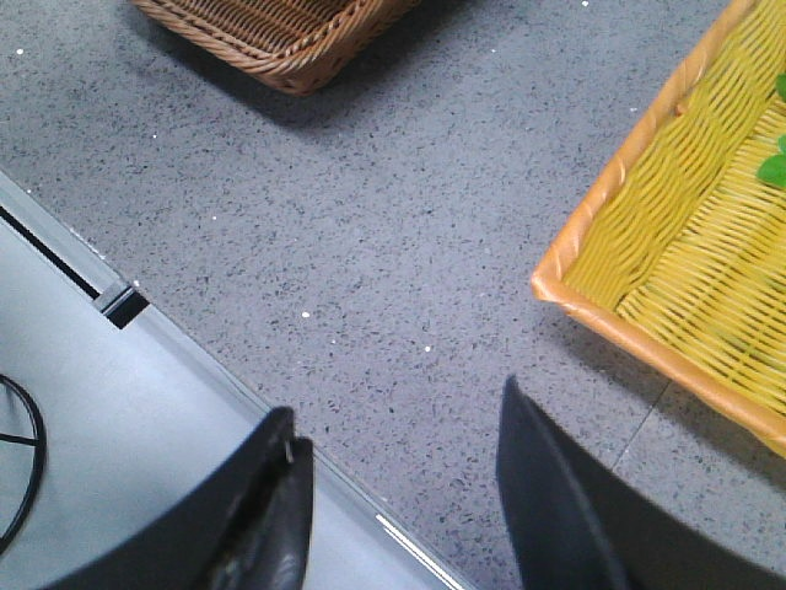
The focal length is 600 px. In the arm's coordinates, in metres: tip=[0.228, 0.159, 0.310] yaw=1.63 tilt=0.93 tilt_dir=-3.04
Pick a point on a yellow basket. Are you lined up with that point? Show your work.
Yellow basket: pixel (667, 261)
Where the gripper would land if lowered straight down: (426, 580)
Offset right in the image ≈ 0.139 m
Offset up in the image ≈ 0.154 m
Image right, in the arm's axes = (cos(yaw), sin(yaw)) = (cos(1.63), sin(1.63)) = (-0.059, 0.998)
Image up, in the arm's axes = (-sin(yaw), cos(yaw)) = (-0.998, -0.059)
Move = offset right * image right + offset up * image up = 0.139 * (-0.059, 0.998) + 0.154 * (-0.998, -0.059) = (-0.162, 0.130) m
Target = tip + move = (0.228, 0.159) + (-0.162, 0.130) = (0.066, 0.289) m
Length of the move = sqrt((-0.162)^2 + 0.130^2) = 0.208 m
Lined up (within 0.02 m)? 0.208 >= 0.02, so no
